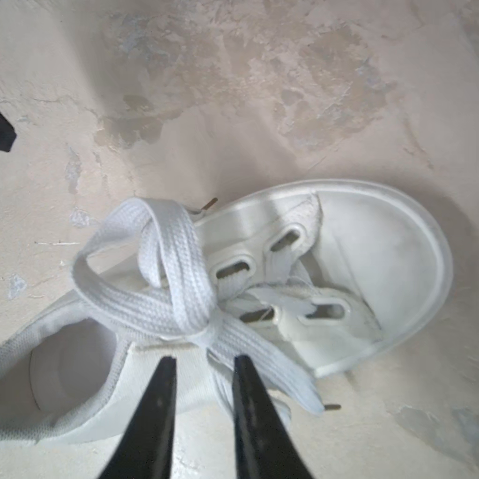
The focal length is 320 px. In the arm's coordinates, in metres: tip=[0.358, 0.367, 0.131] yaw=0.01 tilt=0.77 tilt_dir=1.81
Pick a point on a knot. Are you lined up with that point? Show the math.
Knot: pixel (205, 337)
Spot straight below the gripper: (222, 354)
Error right in the image ≈ -0.006 m
Error up in the image ≈ 0.007 m
Image right, in the arm's axes = (cos(yaw), sin(yaw)) = (cos(0.01), sin(0.01)) = (1.000, 0.010)
Image up, in the arm's axes = (-sin(yaw), cos(yaw)) = (-0.010, 1.000)
Move = error right × image right + error up × image up = -0.006 × (1.000, 0.010) + 0.007 × (-0.010, 1.000) = (-0.006, 0.007) m
Target = tip + move = (0.358, 0.367) + (-0.006, 0.007) = (0.352, 0.374) m
Length of the move = √((-0.006)² + 0.007²) = 0.009 m
Lined up (within 0.02 m)? 0.009 < 0.02, so yes
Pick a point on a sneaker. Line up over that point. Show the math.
Sneaker: pixel (298, 279)
Spot straight below the gripper: (222, 354)
Error right in the image ≈ 0.034 m
Error up in the image ≈ 0.029 m
Image right, in the arm's axes = (cos(yaw), sin(yaw)) = (cos(0.01), sin(0.01)) = (1.000, 0.010)
Image up, in the arm's axes = (-sin(yaw), cos(yaw)) = (-0.010, 1.000)
Move = error right × image right + error up × image up = 0.034 × (1.000, 0.010) + 0.029 × (-0.010, 1.000) = (0.034, 0.029) m
Target = tip + move = (0.358, 0.367) + (0.034, 0.029) = (0.392, 0.396) m
Length of the move = √(0.034² + 0.029²) = 0.045 m
Already lined up (within 0.02 m)? 0.045 ≥ 0.02, so no
